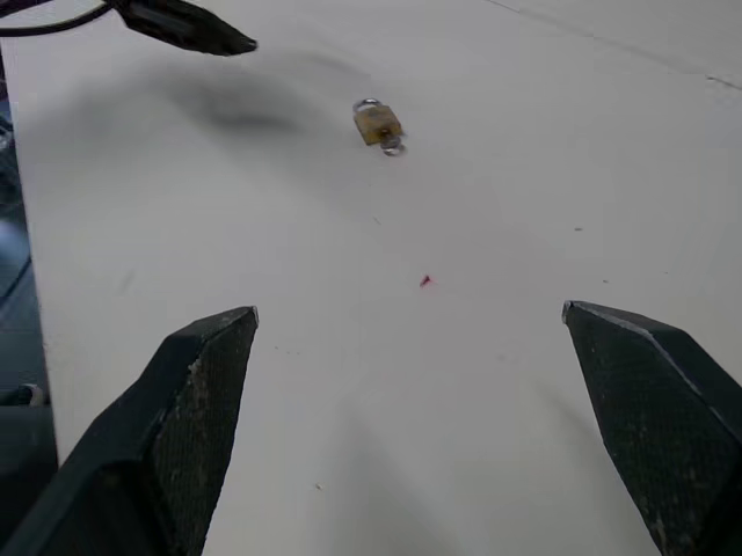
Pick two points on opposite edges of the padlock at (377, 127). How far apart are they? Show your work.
Real size ~ 2.5 cm
Endpoints: (361, 136), (397, 118)
Size in the image = sqrt((397 - 361)**2 + (136 - 118)**2) = 40 px
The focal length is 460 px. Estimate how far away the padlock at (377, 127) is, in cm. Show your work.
Distance from the camera = focal length * real size / size in the image = 460 * 2.5 / 40 = 28.8 cm
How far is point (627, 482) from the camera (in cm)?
7.8
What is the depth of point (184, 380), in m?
0.066
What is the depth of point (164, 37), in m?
0.283
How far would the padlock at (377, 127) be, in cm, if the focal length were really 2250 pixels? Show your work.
Distance from the camera = focal length * real size / size in the image = 2250 * 2.5 / 40 = 140.6 cm
